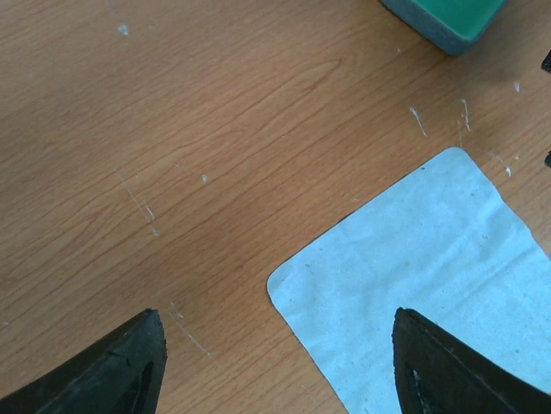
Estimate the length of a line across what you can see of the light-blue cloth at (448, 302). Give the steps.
True size ≈ 13.9 cm
Endpoints: (331, 385), (535, 243)
Apparent size = √((535 - 331)² + (385 - 243)²) = 249 px
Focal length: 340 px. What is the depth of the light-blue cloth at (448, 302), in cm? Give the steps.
Depth = focal length · true size / apparent size = 340 · 13.9 / 249 = 19.0 cm
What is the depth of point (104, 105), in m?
0.20
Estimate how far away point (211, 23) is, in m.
0.21
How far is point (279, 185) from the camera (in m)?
0.19
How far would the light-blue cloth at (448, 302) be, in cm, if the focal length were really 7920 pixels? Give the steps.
Depth = focal length · true size / apparent size = 7920 · 13.9 / 249 = 442.1 cm
